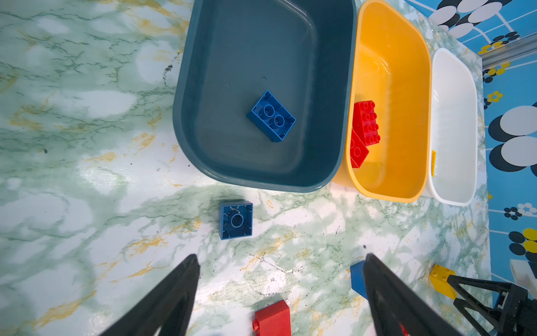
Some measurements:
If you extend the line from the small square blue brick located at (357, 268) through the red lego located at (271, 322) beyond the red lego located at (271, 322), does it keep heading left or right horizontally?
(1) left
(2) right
1
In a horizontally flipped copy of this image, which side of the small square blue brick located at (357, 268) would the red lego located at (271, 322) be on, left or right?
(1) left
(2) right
2
